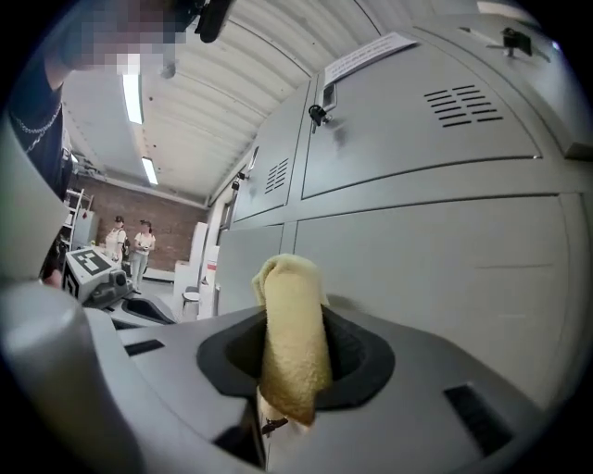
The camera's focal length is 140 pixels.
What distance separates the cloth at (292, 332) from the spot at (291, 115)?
Roughly 43.1 cm
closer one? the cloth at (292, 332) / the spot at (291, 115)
The cloth at (292, 332)
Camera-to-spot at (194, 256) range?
Roughly 332.1 cm
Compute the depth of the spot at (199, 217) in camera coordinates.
Roughly 435.0 cm
